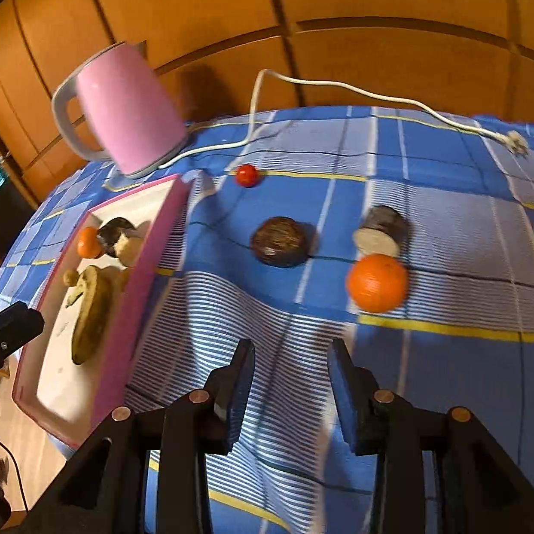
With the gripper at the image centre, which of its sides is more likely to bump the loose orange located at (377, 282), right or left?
Right.

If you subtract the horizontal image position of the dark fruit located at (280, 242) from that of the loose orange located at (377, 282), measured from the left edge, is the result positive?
Yes.

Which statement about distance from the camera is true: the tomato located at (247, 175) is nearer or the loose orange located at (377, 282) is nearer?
The loose orange is nearer.

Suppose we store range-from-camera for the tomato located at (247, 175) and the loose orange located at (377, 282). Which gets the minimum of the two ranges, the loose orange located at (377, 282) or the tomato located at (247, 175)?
The loose orange.

